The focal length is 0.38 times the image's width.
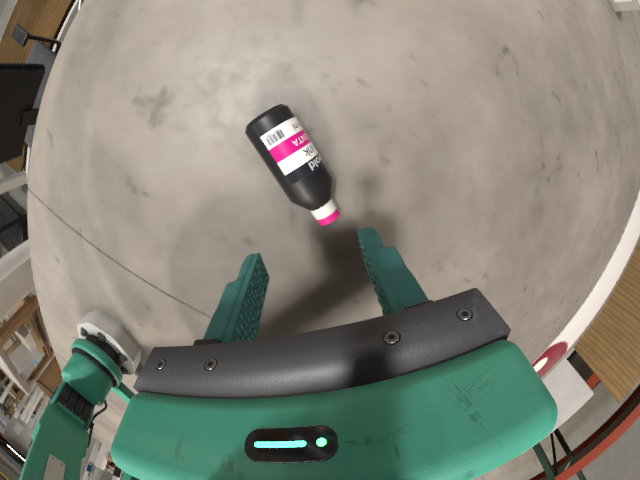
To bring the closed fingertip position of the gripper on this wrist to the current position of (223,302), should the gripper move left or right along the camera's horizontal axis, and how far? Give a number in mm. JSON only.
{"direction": "left", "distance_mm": 41}

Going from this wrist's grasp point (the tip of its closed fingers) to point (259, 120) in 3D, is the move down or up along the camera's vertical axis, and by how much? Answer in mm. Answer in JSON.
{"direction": "up", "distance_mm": 127}

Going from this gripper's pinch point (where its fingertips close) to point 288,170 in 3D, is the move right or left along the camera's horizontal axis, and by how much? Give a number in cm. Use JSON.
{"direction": "left", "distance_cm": 2.7}

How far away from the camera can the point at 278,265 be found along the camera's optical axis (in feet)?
1.143

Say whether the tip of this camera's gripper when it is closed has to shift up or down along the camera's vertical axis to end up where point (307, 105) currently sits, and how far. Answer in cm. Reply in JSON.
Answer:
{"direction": "up", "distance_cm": 17.0}

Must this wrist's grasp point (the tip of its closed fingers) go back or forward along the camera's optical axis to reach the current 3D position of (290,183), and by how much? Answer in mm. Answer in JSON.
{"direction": "forward", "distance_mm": 97}

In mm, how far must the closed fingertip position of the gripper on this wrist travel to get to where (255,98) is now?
218

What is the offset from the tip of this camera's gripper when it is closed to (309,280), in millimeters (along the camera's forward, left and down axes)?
(211, 10, 51)

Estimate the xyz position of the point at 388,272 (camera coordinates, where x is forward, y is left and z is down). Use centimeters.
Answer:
(10.0, -2.9, 1.4)

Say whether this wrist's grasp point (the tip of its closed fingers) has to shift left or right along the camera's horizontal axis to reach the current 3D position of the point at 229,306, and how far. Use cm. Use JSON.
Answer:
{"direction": "left", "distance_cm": 3.6}

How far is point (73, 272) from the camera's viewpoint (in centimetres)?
32.4

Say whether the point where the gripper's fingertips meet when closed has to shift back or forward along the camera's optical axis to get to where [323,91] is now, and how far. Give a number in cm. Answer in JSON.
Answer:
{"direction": "forward", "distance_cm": 10.4}

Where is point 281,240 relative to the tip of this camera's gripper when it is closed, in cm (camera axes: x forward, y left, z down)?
(18.0, 4.7, -0.9)

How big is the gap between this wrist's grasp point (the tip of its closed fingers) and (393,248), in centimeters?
5.5

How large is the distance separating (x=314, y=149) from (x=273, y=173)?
2.01 inches

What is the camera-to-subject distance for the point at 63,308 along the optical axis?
36.0 cm

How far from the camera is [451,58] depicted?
23.8cm

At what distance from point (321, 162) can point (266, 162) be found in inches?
2.33

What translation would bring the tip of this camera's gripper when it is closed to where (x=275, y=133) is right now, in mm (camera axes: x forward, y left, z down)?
(71, 39, -114)

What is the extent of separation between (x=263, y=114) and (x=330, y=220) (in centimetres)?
13.9
